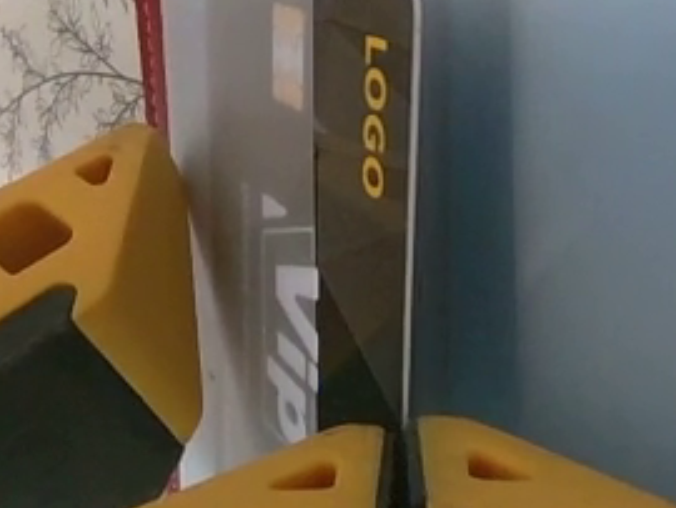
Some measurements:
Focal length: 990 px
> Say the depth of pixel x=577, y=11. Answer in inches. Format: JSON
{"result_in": 3.5}
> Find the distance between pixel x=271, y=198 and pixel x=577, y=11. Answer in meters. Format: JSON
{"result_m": 0.049}
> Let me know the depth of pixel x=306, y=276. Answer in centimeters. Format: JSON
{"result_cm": 11.8}
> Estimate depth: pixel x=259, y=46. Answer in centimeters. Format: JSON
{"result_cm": 12.1}
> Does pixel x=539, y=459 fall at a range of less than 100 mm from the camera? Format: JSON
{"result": true}
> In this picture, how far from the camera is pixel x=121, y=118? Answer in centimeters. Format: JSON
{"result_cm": 17.8}
